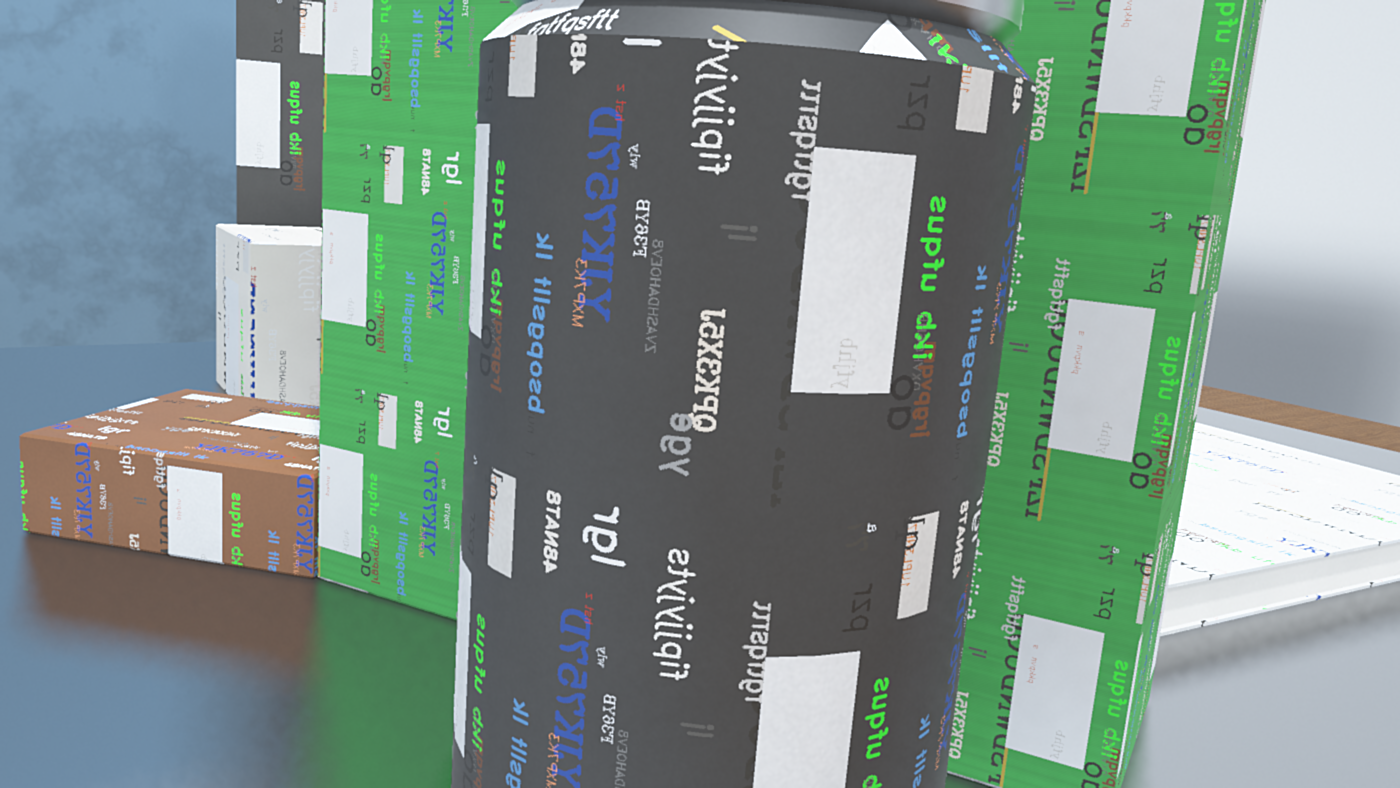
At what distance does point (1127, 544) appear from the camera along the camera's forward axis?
0.662 feet

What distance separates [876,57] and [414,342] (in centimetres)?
16.9

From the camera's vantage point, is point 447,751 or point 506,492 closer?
point 506,492

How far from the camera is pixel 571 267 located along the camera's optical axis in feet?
0.444

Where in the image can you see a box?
(182,480)

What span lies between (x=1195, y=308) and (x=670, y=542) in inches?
4.33

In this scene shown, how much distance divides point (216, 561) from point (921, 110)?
240mm

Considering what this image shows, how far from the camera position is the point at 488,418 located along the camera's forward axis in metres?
0.150

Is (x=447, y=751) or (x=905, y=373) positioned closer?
(x=905, y=373)

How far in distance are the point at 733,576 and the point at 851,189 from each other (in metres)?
0.047

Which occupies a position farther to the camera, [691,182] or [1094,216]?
[1094,216]

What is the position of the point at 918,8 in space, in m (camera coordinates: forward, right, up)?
(0.131, 0.025, 0.044)

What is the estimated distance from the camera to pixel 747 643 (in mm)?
138

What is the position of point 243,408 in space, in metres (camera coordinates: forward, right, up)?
(0.352, -0.139, -0.004)

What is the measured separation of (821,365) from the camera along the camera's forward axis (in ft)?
0.434

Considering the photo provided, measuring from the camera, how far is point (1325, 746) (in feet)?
0.813

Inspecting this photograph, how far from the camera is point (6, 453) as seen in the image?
1.251ft

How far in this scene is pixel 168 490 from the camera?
0.300 meters
